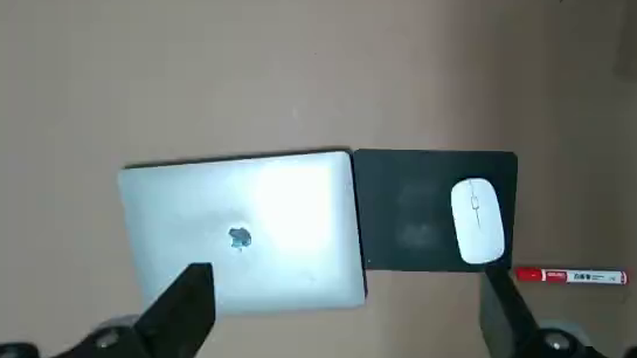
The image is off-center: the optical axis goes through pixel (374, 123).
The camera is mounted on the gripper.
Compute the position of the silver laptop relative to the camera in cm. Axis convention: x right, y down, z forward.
[-13.3, 12.8, 59.0]

